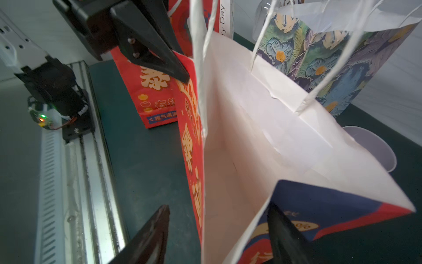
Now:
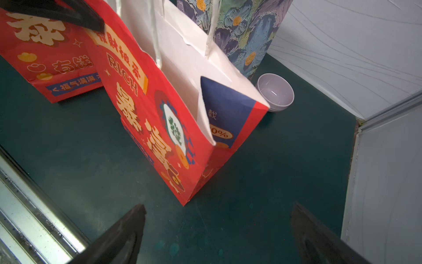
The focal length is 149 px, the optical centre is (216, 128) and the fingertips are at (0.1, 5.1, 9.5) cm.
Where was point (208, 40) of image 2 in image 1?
[307, 97]
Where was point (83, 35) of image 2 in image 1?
[174, 83]
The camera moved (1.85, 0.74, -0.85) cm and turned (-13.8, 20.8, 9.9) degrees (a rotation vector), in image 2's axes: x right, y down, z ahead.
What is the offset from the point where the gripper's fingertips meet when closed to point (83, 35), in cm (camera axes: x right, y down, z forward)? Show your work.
In image 1: (174, 83)
Lens distortion: small
Corrected for the turn = (174, 83) rotated by (13.8, -20.8, -9.9) degrees = (81, 41)
Parallax in y = 41 - 35 = 6 px, too small to triangulate
Depth ≈ 18.9 cm
Right of the camera ≈ -17.0 cm
Down from the camera ≈ -11.1 cm
From the fingertips = (right, down, depth) - fingertips = (-17.0, -11.1, 18.9) - (0.1, 5.1, 9.5) = (-17.1, -16.2, 9.4) cm
Would the fingertips close on that exact spot? no
